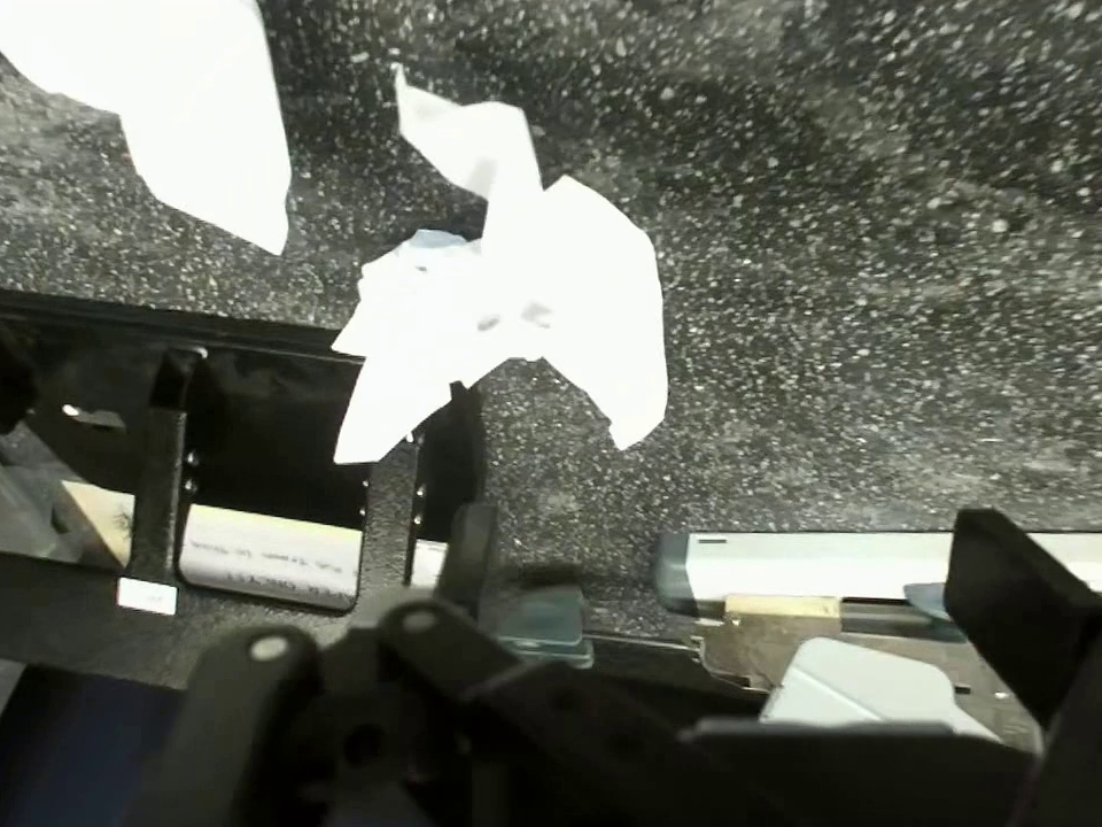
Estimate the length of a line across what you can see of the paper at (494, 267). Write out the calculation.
Actual span: about 12.3 cm
Opposite edges: (364, 267), (656, 267)
Apparent span = 656 - 364 = 292 px
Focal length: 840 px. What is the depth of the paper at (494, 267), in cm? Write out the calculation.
Distance = focal length * actual span / apparent span = 840 * 12.3 / 292 = 35.4 cm
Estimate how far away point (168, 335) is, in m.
0.398
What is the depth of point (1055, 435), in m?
0.360
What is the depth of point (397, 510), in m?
0.409
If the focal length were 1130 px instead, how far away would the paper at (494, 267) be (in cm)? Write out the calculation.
Distance = focal length * actual span / apparent span = 1130 * 12.3 / 292 = 47.6 cm
